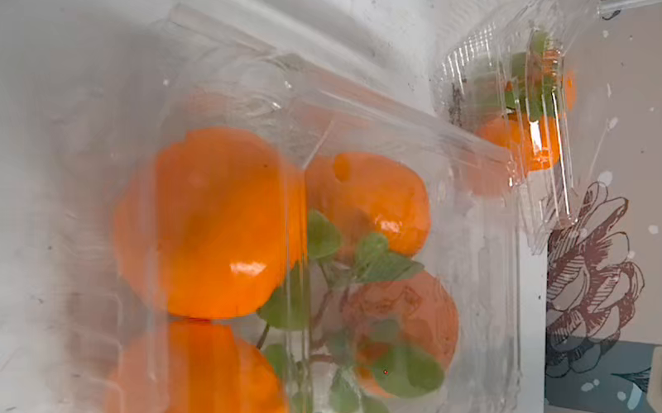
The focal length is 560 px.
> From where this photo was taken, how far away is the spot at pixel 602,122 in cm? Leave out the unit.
69.2
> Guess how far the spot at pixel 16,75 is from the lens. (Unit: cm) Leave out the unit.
17.8
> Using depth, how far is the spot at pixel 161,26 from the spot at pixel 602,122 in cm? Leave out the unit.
62.8
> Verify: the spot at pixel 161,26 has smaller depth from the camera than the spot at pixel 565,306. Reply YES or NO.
YES
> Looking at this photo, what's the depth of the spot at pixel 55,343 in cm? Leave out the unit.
18.3
